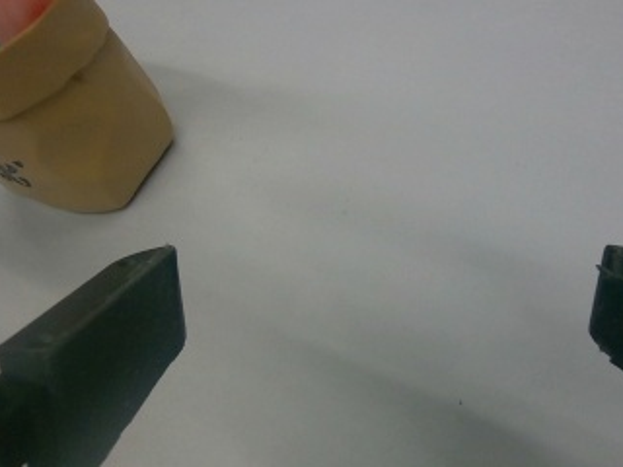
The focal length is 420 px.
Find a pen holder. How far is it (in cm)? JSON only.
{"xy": [49, 111], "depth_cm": 13.9}
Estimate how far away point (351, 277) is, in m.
0.15
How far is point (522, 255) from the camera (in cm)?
15.0
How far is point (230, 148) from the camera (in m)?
0.19
